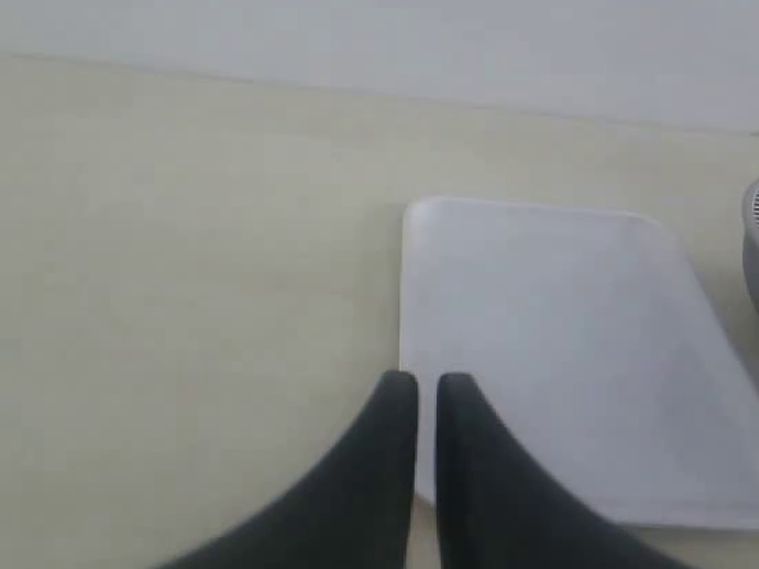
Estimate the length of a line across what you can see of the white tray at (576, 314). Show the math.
True span ≈ 19.6 cm
Edge pixels: (402, 349), (748, 378)
Apparent span = √((748 − 402)² + (378 − 349)²) = 347 px
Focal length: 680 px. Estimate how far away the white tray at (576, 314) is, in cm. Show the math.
Depth = focal length × true span ÷ apparent span = 680 × 19.6 ÷ 347 = 38.4 cm
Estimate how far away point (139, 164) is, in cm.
50.8
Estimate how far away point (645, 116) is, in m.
0.69
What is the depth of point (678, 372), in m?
0.39
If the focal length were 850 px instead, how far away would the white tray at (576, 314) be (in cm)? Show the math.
Depth = focal length × true span ÷ apparent span = 850 × 19.6 ÷ 347 = 48.0 cm
